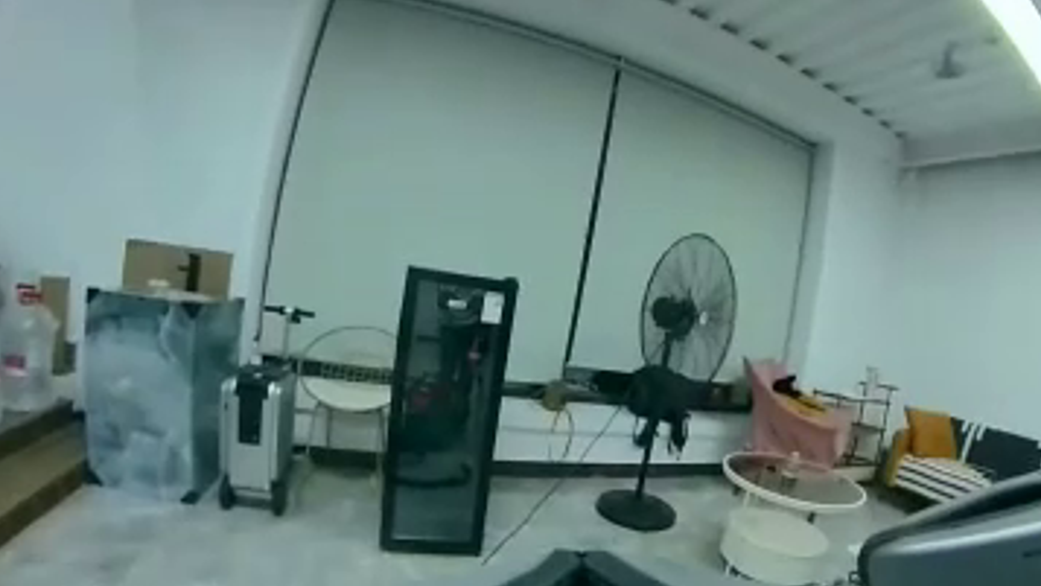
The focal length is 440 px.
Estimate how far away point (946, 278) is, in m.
3.007
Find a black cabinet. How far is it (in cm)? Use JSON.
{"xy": [447, 409], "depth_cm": 153.8}
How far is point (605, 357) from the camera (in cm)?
290.4
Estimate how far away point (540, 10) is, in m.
2.271
